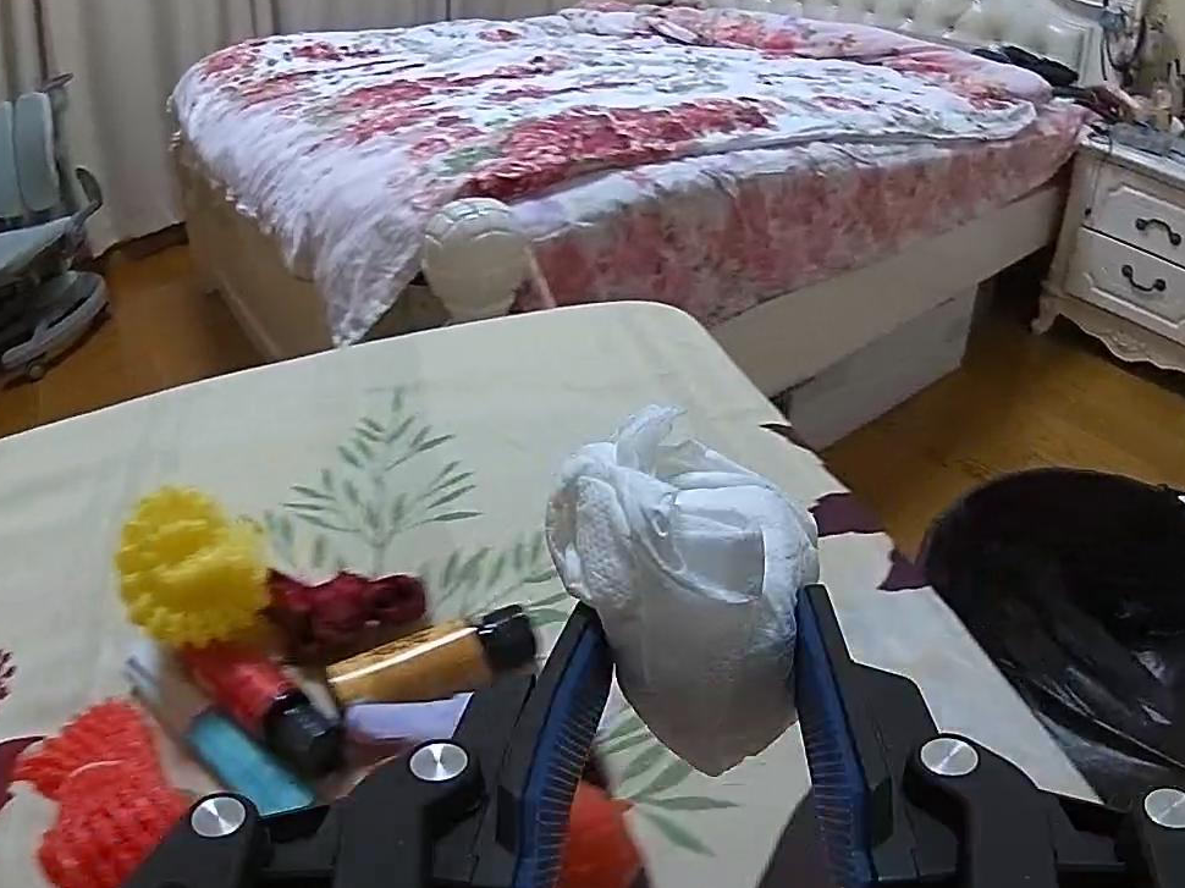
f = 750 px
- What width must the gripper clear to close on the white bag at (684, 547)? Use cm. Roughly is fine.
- Best guess: 4 centimeters.
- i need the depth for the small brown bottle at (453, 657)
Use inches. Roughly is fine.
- Depth: 9 inches.
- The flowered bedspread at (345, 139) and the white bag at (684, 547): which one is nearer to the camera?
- The white bag is closest.
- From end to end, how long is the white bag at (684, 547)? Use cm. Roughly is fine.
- 6 centimeters.
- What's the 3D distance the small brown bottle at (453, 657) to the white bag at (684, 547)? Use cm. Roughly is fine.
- Just about 14 centimeters.
